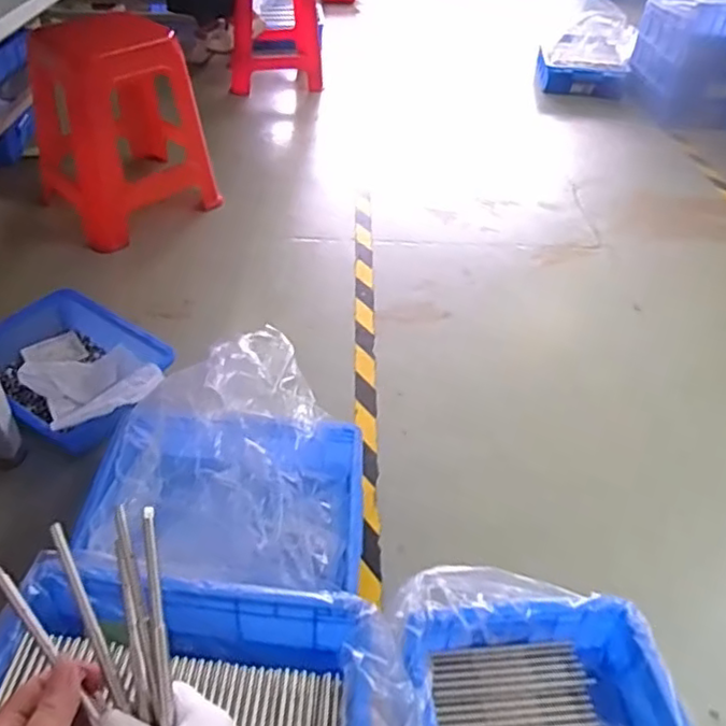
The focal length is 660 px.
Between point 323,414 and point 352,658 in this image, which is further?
point 323,414

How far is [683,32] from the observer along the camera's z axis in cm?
210.8

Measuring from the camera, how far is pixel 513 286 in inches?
62.55

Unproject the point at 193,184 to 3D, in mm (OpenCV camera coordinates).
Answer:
(-455, -483, 1662)

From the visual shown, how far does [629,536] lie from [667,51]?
1.767 meters

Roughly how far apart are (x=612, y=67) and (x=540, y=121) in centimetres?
31.1

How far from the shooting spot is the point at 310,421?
3.602 ft

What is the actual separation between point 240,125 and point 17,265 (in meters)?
0.981

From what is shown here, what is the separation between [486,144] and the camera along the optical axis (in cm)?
249.6

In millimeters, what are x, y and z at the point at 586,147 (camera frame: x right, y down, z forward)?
(769, -770, 2280)

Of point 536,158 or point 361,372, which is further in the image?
point 536,158

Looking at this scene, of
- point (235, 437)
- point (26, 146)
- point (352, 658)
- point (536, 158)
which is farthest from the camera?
point (536, 158)

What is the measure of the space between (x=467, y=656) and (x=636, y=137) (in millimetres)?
1799

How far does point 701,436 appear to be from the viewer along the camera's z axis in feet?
4.594

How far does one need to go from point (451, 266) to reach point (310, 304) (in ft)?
1.243

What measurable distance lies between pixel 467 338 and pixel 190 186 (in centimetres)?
81.7

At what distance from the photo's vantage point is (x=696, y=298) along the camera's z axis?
5.146 ft

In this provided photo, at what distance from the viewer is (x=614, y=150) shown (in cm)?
219.0

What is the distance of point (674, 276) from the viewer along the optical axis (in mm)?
1615

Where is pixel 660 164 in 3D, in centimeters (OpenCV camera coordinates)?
(87.9, -61.4, 198.0)

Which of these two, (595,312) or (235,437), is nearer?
(235,437)

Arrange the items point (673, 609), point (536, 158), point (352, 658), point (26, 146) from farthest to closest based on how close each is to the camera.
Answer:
point (536, 158) → point (26, 146) → point (673, 609) → point (352, 658)

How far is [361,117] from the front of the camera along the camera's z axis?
2.516 metres
